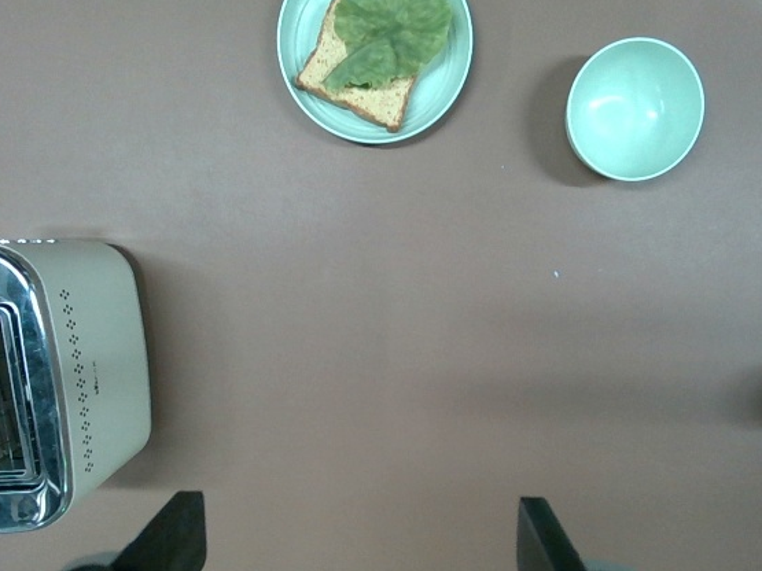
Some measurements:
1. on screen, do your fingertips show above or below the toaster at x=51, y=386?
Below.
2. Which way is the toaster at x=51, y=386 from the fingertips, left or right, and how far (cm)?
27.6 cm left.
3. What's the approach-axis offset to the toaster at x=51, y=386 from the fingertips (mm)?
Around 273 mm.
